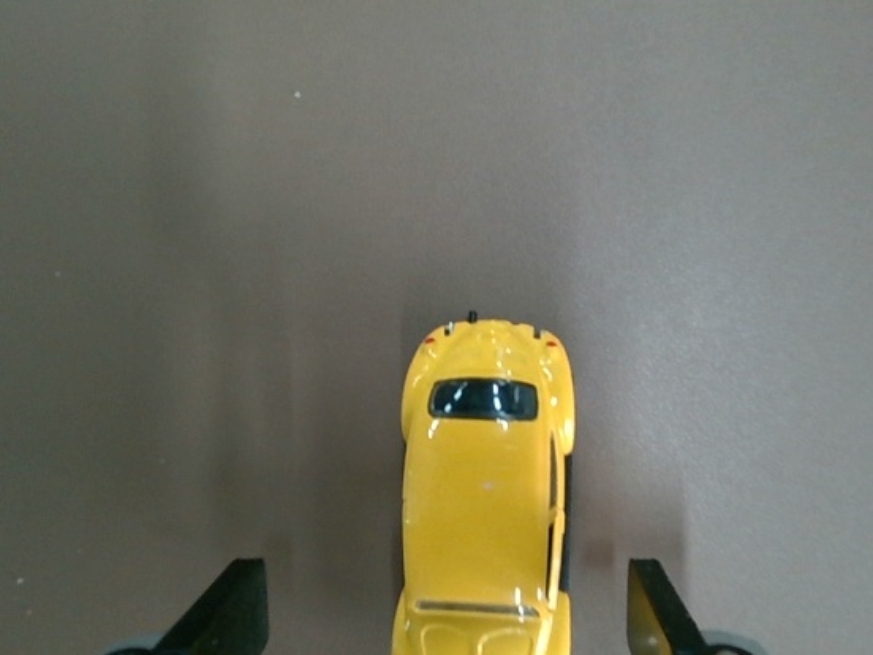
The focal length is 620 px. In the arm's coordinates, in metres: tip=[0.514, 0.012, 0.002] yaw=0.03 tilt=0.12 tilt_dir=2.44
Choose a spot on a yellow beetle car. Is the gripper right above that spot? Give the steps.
Yellow beetle car: at (479, 641)
Going straight down, the gripper lands at: (448, 570)
Error right in the image ≈ 0.010 m
Error up in the image ≈ -0.008 m
Image right, in the arm's axes = (cos(yaw), sin(yaw)) = (cos(0.03), sin(0.03)) = (1.000, 0.030)
Image up, in the arm's axes = (-sin(yaw), cos(yaw)) = (-0.030, 1.000)
Move = error right · image right + error up · image up = 0.010 · (1.000, 0.030) + (-0.008) · (-0.030, 1.000) = (0.010, -0.008) m
Goal = tip + move = (0.514, 0.012) + (0.010, -0.008) = (0.524, 0.004) m
Distance to move = √(0.010² + (-0.008)²) = 0.013 m
Lined up (within 0.02 m)? 0.013 < 0.02, so yes
